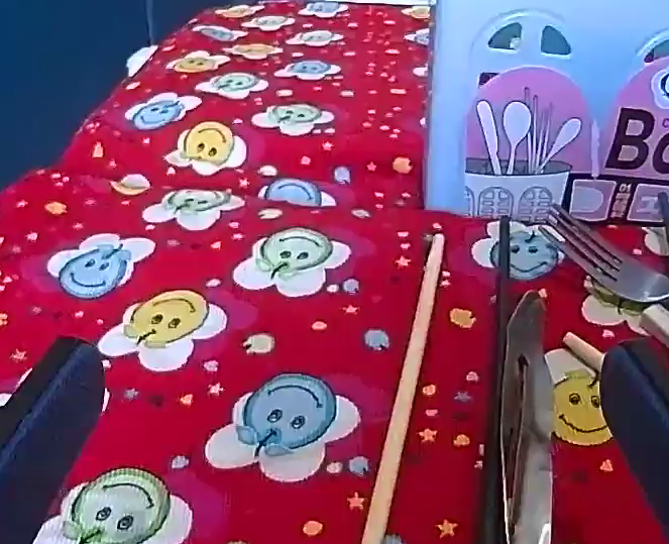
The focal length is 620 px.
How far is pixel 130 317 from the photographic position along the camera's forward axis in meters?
0.204

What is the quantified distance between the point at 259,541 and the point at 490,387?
0.267 ft

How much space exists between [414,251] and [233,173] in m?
0.109

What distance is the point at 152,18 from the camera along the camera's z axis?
904 mm

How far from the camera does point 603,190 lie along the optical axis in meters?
0.238

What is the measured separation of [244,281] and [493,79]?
0.117 m

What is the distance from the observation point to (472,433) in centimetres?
16.7

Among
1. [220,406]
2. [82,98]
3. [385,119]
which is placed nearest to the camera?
[220,406]

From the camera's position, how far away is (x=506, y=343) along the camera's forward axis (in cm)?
18.0

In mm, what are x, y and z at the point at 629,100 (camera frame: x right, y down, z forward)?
(113, -62, 213)

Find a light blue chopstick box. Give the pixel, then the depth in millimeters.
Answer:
(625, 80), 209 millimeters

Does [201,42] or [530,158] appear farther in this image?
[201,42]

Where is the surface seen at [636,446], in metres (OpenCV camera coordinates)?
(0.050, 0.031, 0.094)

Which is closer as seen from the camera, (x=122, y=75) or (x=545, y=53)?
(x=545, y=53)

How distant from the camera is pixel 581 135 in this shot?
22.4 centimetres

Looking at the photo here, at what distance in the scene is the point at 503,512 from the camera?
0.145 meters

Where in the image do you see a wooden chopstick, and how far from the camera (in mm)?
(387,473), 153 mm

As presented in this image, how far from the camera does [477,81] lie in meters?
0.222

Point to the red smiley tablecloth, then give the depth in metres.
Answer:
(221, 384), 0.182 metres

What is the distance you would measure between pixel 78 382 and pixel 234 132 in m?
0.227
